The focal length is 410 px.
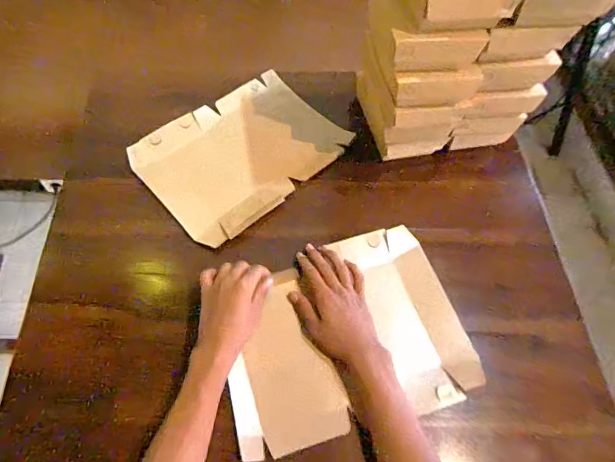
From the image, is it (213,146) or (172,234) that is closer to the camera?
(172,234)

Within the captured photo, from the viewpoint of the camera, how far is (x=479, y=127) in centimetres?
64.2

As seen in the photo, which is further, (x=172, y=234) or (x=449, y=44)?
(x=172, y=234)

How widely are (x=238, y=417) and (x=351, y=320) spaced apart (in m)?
0.19

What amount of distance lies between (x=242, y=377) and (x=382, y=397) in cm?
17.9

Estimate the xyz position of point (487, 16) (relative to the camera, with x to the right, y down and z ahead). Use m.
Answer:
(0.199, -0.238, 0.467)

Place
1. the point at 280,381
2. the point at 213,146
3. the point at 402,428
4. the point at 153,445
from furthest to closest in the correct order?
1. the point at 213,146
2. the point at 280,381
3. the point at 402,428
4. the point at 153,445

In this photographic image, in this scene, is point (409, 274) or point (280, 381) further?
point (409, 274)

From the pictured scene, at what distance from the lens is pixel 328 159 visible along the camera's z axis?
681 millimetres

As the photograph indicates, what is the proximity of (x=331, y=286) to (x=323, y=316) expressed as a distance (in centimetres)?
4.3

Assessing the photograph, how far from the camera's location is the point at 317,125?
72.0cm

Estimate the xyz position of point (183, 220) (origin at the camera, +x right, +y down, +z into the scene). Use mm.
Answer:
(-194, -17, 620)

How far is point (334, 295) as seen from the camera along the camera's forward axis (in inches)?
21.88

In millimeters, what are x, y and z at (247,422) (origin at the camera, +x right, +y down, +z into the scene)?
(-75, 239, 497)

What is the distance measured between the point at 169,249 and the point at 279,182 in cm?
20.1

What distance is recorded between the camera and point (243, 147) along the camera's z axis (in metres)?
0.70

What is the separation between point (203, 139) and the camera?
701 mm

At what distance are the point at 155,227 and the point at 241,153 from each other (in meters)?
0.20

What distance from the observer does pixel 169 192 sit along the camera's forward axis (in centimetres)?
63.9

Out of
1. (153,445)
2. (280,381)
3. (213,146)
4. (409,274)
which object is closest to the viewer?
(153,445)

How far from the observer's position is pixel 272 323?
0.56 metres

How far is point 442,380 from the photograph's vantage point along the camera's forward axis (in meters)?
0.53

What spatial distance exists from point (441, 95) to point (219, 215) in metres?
0.36
